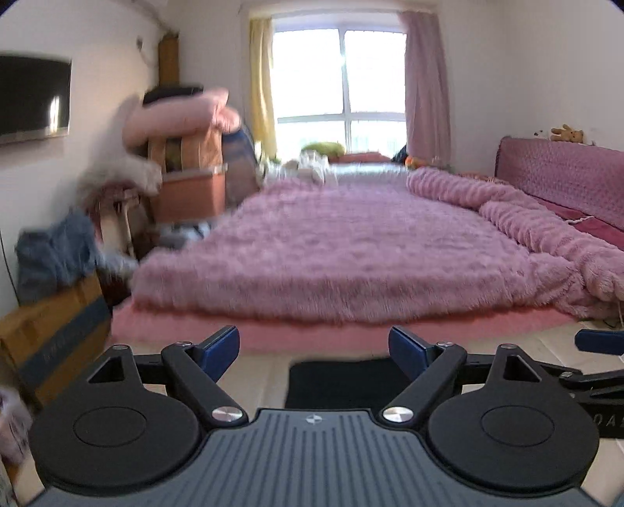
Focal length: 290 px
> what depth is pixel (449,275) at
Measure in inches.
23.4
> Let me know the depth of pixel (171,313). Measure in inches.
24.0
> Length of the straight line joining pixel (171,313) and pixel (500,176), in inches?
101.1
